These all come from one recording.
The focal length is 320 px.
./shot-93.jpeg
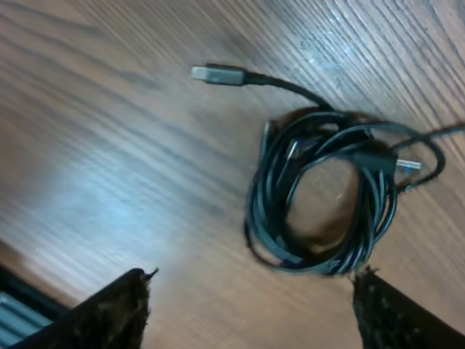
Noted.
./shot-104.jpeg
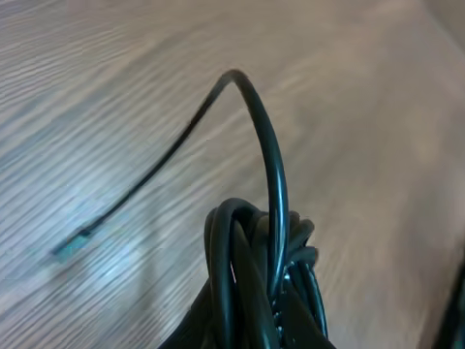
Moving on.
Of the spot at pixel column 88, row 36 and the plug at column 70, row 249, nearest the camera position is the plug at column 70, row 249.
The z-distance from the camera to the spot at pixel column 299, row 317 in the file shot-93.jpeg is 26.8 centimetres.
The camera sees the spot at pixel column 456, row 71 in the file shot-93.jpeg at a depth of 18.9 centimetres.
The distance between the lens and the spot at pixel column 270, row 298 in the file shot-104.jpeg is 8.1 centimetres.
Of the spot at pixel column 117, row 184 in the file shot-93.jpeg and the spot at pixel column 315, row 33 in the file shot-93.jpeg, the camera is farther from the spot at pixel column 117, row 184 in the file shot-93.jpeg.
